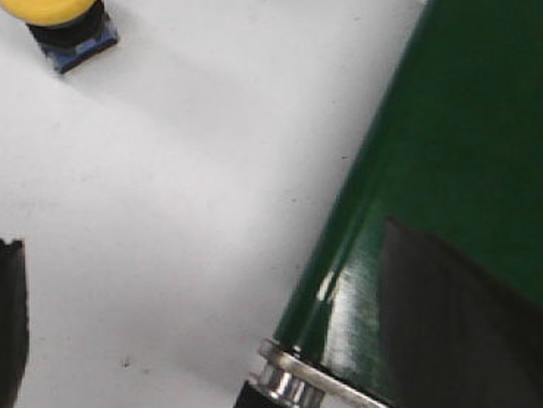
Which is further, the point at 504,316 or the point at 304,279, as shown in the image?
the point at 304,279

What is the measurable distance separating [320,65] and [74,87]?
0.10m

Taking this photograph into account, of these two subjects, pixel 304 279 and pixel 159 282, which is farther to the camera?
pixel 159 282

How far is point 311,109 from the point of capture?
306 mm

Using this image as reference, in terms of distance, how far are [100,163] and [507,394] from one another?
226 millimetres

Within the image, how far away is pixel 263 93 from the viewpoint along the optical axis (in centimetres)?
30.3

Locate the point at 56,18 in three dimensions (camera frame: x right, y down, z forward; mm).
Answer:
(-68, -58, 218)

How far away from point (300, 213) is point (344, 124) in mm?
43

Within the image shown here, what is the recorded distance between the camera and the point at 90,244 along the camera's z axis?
11.30 inches

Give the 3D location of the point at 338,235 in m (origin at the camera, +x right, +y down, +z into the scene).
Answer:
(0.021, 0.010, 0.236)

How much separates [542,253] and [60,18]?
172mm

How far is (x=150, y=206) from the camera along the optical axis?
292 mm

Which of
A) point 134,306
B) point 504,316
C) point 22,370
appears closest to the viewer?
point 504,316

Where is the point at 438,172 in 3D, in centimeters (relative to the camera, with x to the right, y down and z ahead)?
(5.4, -1.1, 24.3)

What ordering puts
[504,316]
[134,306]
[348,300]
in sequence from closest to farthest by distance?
[504,316] < [348,300] < [134,306]

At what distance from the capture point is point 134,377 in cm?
28.7

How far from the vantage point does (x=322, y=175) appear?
304 mm

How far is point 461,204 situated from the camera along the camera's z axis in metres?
0.24

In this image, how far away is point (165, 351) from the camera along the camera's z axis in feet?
0.95

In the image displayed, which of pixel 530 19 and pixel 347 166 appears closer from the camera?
pixel 530 19

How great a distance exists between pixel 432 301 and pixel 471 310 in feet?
0.04

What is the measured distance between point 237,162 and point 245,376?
85mm

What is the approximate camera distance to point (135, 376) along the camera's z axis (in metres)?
0.29
